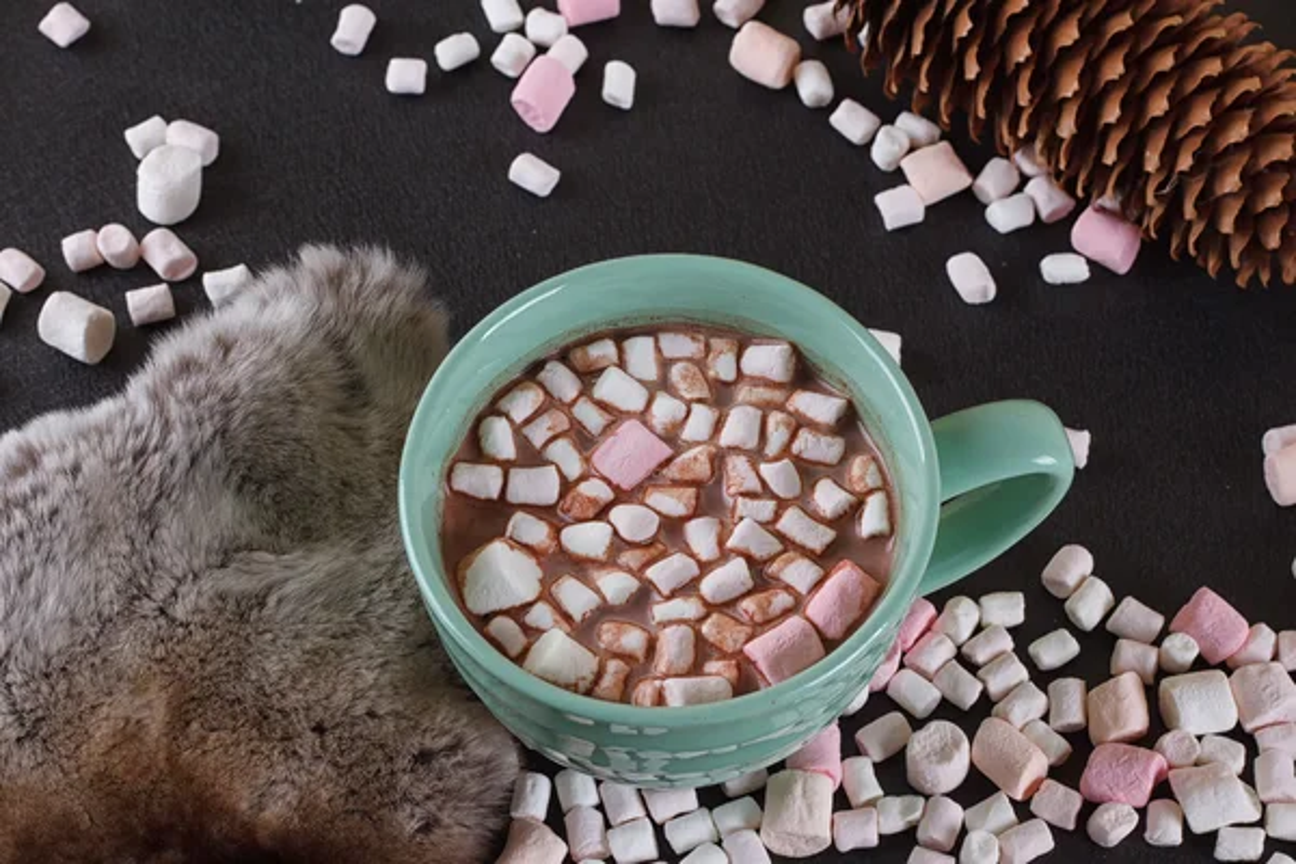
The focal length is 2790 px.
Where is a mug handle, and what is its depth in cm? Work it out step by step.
Location: (994, 482)
Edge pixels: (929, 592), (1037, 402)
Span in pixels = sqrt((1037 - 929)**2 + (592 - 402)**2) = 219 px
Real span ~ 4.6 cm
Depth = focal length * real span / span in pixels = 2790 * 4.6 / 219 = 58.6 cm
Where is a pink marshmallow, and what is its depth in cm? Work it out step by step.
Location: (1122, 774)
Edge pixels: (1081, 780), (1169, 767)
Span in pixels = sqrt((1169 - 1081)**2 + (780 - 767)**2) = 89 px
Real span ~ 2.1 cm
Depth = focal length * real span / span in pixels = 2790 * 2.1 / 89 = 65.8 cm
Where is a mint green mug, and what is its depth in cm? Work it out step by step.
Location: (925, 463)
Edge pixels: (407, 547), (1068, 456)
Span in pixels = sqrt((1068 - 407)**2 + (547 - 456)**2) = 667 px
Real span ~ 14.2 cm
Depth = focal length * real span / span in pixels = 2790 * 14.2 / 667 = 59.4 cm
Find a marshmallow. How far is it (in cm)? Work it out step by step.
Location: (1212, 798)
Edge pixels: (1171, 780), (1260, 815)
Span in pixels = sqrt((1260 - 1171)**2 + (815 - 780)**2) = 96 px
Real span ~ 2.2 cm
Depth = focal length * real span / span in pixels = 2790 * 2.2 / 96 = 63.9 cm
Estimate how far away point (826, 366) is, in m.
0.61
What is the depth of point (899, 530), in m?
0.59
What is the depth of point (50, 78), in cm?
73.9
